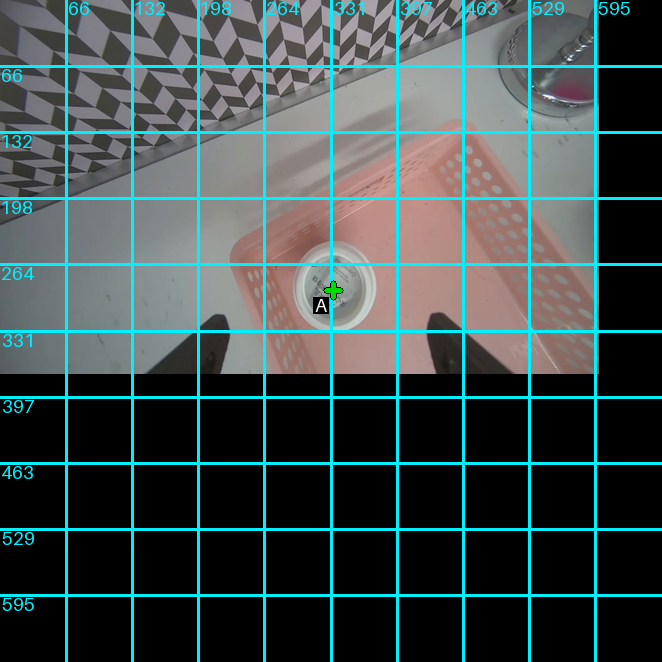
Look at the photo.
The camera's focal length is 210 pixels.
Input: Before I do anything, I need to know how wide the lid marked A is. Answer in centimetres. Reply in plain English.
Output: About 7.0 centimetres.
